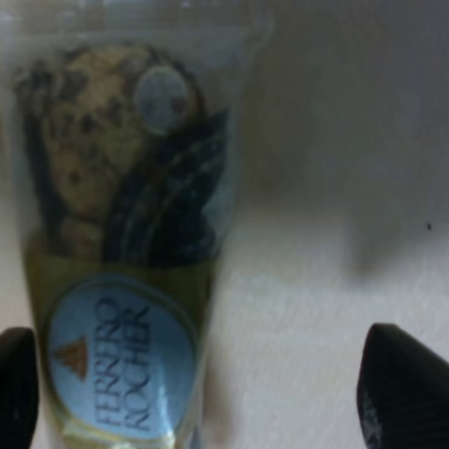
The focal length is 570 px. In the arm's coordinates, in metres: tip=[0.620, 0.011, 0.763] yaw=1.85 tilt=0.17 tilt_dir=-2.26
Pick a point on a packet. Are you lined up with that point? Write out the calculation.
Packet: pixel (120, 93)
Spot straight below the gripper: (193, 366)
Error right in the picture ≈ -0.014 m
Error up in the picture ≈ 0.058 m
Picture right, in the arm's axes = (cos(yaw), sin(yaw)) = (cos(1.85), sin(1.85)) = (-0.276, 0.961)
Picture up, in the arm's axes = (-sin(yaw), cos(yaw)) = (-0.961, -0.276)
Move = error right · picture right + error up · picture up = -0.014 · (-0.276, 0.961) + 0.058 · (-0.961, -0.276) = (-0.052, -0.029) m
Target = tip + move = (0.620, 0.011) + (-0.052, -0.029) = (0.568, -0.018) m
Length of the move = √((-0.052)² + (-0.029)²) = 0.060 m
Lined up (within 0.02 m)? 0.060 ≥ 0.02, so no
